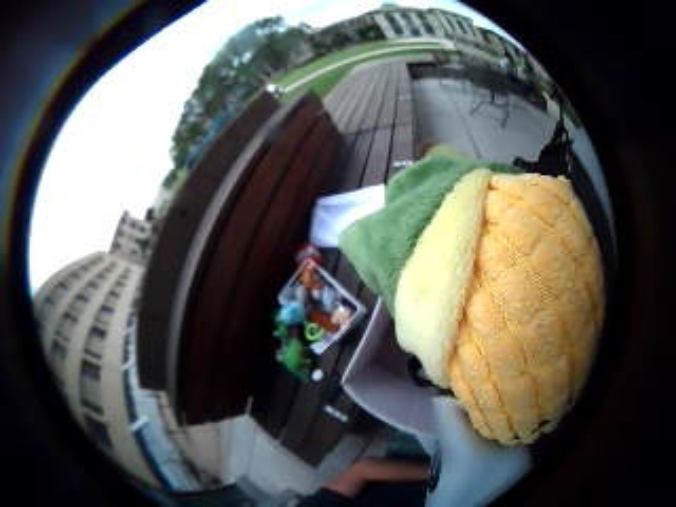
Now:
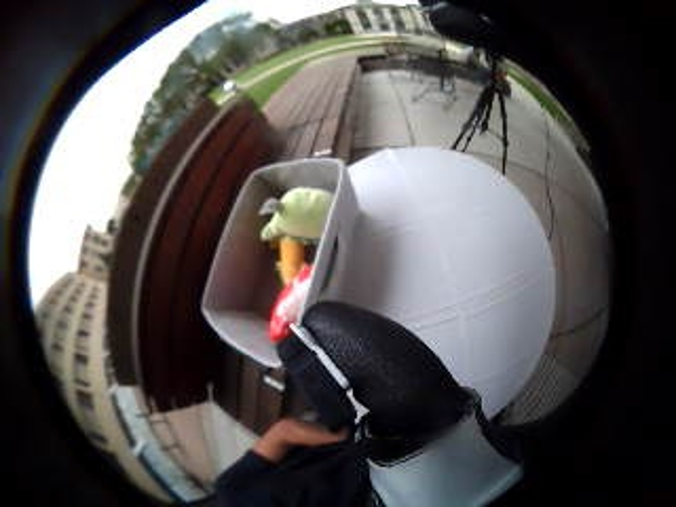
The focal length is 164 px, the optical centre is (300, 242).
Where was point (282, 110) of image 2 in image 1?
[342, 113]
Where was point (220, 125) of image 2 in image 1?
[287, 121]
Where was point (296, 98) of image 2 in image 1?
[354, 99]
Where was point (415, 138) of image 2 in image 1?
[480, 152]
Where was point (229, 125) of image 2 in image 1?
[296, 122]
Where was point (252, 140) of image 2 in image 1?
[320, 141]
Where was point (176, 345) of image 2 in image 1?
[221, 360]
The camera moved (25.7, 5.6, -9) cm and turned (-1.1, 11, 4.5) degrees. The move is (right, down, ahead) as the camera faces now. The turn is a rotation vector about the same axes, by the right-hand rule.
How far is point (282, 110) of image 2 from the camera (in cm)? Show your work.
Match in image 1: (342, 113)
Lens distortion: too large to triangulate
Estimated depth ≈ 157.0 cm
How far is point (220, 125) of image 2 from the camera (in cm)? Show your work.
Match in image 1: (287, 121)
Lens distortion: too large to triangulate
Estimated depth ≈ 93.7 cm
